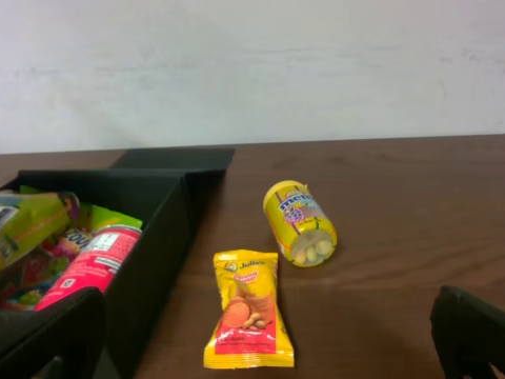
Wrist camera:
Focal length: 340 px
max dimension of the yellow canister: 9.5 centimetres.
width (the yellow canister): 5.3 centimetres.
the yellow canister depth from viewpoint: 31.2 centimetres.
